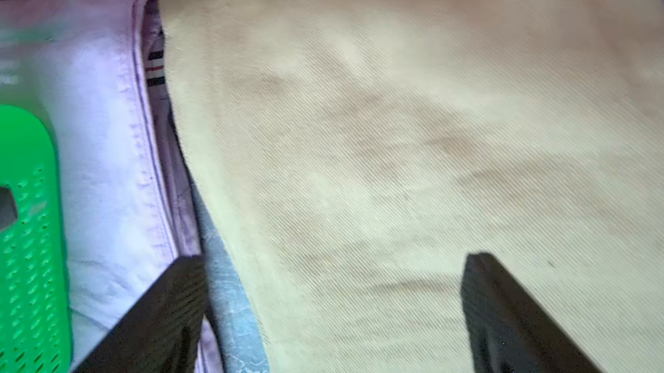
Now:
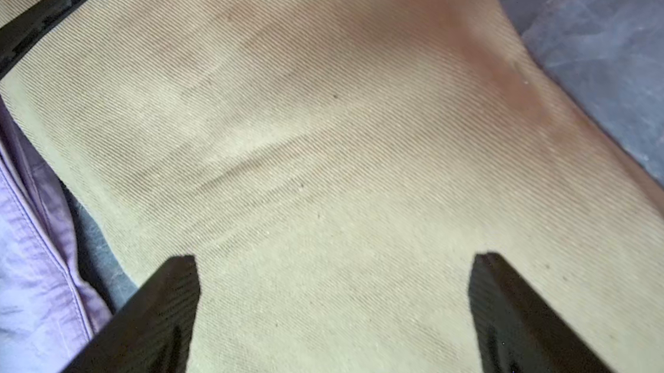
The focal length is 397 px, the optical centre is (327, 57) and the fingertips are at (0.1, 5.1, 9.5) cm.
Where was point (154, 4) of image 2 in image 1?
[361, 105]
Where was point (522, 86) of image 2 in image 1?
out of view
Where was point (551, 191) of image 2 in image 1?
out of view
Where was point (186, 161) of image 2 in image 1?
[359, 258]
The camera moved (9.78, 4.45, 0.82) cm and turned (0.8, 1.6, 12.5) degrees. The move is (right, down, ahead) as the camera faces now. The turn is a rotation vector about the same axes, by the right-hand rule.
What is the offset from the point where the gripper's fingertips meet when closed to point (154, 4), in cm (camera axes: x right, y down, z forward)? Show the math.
In image 1: (361, 105)
Lens distortion: small
With the camera's turn undone = (361, 105) rotated by (-0.8, -1.6, -12.5) degrees = (360, 103)
Shift in x = 360 - 154 = 206 px
Pixels from centre = 360 - 327 = 33 px
Depth = (focal length · move right - pixels from centre · move ahead) / shift = (397 · 9.78 - 33 · 0.82) / 206 = (3882.66 - 27.06) / 206 = 3855.6 / 206 = 18.7 cm
Right of the camera ≈ -8.2 cm
Down from the camera ≈ -2.3 cm
From the fingertips = (right, down, depth) - fingertips = (-8.2, -2.3, 18.7) - (0.1, 5.1, 9.5) = (-8.3, -7.4, 9.2) cm
Between the fingers? no
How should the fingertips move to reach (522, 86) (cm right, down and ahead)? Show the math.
In image 1: out of view, so can't triangulate
Depth ≈ 14.8 cm
Right of the camera = (x - centre x) · depth / focal length = (522 - 327) · 14.8 / 397 = 7.3 cm
Down from the camera = (y - centre y) · depth / focal length = (86 - 57) · 14.8 / 397 = 1.1 cm
From the fingertips = (right, down, depth) - fingertips = (7.3, 1.1, 14.8) - (0.1, 5.1, 9.5) = (7.2, -4.0, 5.3) cm
Between the fingers? no
